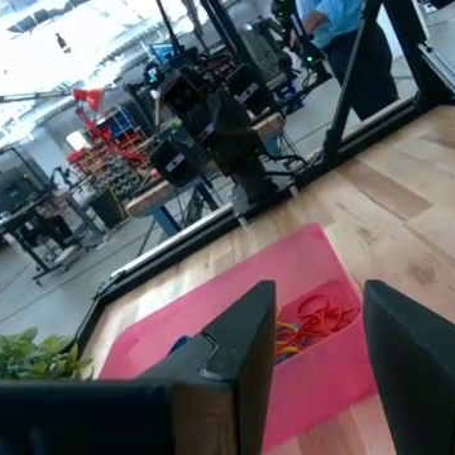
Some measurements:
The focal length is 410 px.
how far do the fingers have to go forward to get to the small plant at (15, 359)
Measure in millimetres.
205 mm forward.

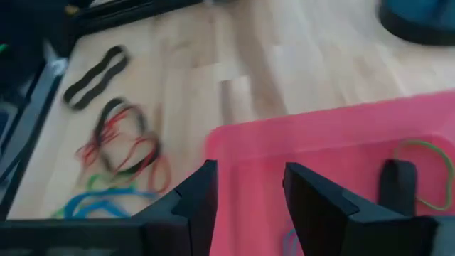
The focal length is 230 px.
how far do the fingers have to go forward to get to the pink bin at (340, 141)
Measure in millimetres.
135 mm forward.

